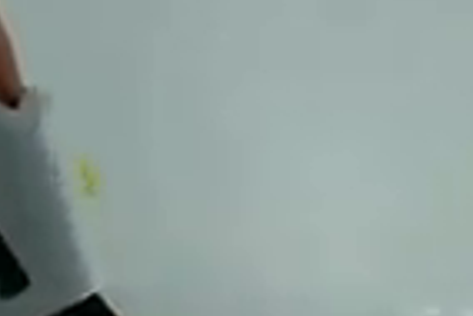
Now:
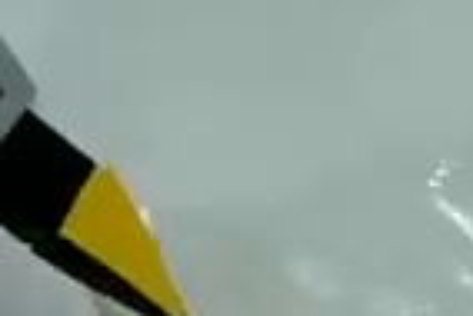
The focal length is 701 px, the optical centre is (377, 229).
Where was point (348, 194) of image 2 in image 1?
out of view
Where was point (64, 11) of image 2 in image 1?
out of view
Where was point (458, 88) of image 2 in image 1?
out of view
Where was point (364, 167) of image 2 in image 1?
out of view
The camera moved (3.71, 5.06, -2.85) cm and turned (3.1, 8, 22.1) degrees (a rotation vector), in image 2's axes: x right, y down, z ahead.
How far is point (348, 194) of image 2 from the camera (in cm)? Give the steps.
Match in image 1: out of view, so can't triangulate
Depth by eye ~ 28.9 cm
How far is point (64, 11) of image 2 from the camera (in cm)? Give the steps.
Match in image 1: out of view, so can't triangulate
Depth by eye ~ 40.1 cm
